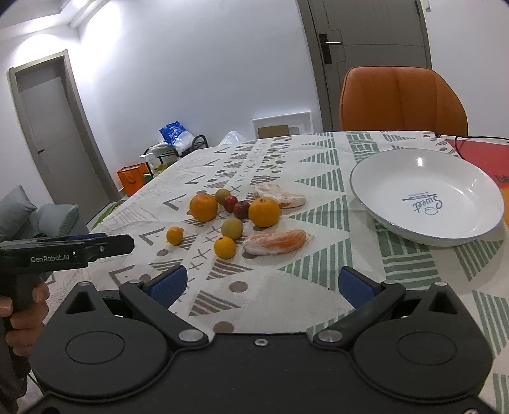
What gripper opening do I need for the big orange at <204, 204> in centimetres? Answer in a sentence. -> It's about 4.0 cm across.
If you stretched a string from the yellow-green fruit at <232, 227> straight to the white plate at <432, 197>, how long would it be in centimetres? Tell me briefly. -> About 26.0 cm, straight-line.
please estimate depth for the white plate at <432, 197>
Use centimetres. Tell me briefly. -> Somewhere near 25.0 cm.
